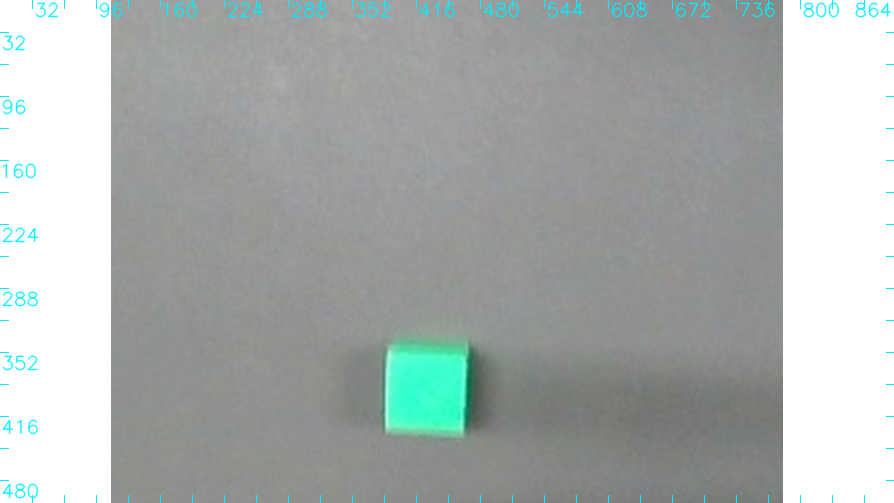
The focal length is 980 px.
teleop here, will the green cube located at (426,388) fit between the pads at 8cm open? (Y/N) Y.
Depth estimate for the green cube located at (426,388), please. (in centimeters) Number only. 44.4
